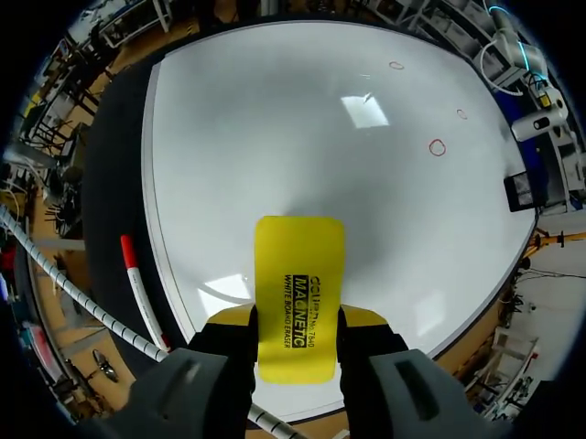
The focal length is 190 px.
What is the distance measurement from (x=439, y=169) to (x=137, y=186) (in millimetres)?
363

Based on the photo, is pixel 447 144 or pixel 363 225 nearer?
pixel 363 225

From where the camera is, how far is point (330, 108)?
0.606ft

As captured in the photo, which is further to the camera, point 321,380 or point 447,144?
point 447,144

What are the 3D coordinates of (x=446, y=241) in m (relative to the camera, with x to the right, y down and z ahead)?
(0.180, 0.022, 0.182)

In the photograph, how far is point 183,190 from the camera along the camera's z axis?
0.536ft

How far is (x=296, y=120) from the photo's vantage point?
18.0 cm

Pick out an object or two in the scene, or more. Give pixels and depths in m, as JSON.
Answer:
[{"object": "eraser", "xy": [298, 292], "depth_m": 0.090}, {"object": "marker", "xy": [137, 284], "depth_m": 0.147}]

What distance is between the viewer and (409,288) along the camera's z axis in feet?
0.567

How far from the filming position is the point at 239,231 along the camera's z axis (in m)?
0.165

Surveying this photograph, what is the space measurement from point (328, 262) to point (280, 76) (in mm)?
223

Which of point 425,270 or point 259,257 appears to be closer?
point 259,257

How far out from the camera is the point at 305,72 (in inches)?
7.43

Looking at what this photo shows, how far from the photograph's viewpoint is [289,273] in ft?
0.299

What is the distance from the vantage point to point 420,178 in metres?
0.186

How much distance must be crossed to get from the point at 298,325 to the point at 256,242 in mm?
47

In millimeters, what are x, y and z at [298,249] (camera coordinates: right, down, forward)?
(0, 12, 93)

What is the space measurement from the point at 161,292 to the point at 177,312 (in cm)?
2.7
